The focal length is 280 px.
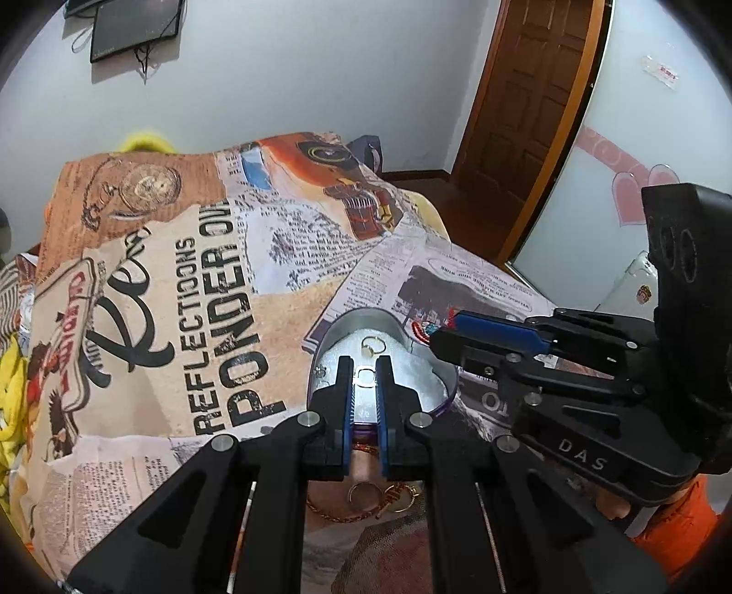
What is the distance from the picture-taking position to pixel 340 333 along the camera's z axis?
20.7cm

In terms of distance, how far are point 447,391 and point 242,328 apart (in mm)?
167

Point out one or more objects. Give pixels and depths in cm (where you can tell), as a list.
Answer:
- orange sleeve [677, 526]
- heart-shaped tin [362, 315]: 21.6 cm
- wooden door [526, 114]: 131.1 cm
- printed bedspread [183, 283]: 23.0 cm
- small gold ring [368, 352]

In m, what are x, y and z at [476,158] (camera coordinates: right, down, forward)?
(0.802, -1.003, 1.790)

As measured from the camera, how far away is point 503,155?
5.209ft

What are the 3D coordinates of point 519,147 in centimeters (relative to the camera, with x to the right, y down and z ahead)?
(99.5, -96.4, 145.8)

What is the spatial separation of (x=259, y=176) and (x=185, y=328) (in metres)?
0.457

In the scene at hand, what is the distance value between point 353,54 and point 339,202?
4.147ft

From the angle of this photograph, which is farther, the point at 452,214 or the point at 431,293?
the point at 452,214

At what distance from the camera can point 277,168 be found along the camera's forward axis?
1.790 ft

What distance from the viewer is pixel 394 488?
144mm

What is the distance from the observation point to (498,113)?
1476mm

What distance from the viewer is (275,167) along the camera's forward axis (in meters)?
0.556

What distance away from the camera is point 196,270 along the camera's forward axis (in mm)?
243

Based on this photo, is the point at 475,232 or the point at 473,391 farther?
the point at 475,232

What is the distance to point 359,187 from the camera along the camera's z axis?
0.541 m

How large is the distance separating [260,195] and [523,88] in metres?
1.830

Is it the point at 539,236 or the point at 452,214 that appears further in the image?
the point at 452,214
